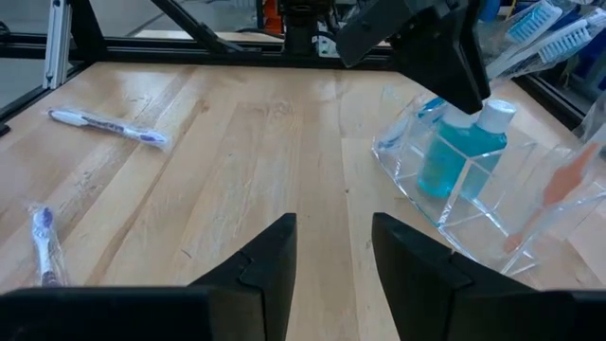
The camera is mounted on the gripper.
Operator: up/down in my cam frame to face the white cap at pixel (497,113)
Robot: up
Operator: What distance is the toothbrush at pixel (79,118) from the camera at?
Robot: 37.4 cm
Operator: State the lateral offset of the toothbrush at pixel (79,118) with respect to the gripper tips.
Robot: left 28.9 cm
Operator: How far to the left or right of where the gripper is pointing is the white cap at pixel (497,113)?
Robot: right 13.8 cm
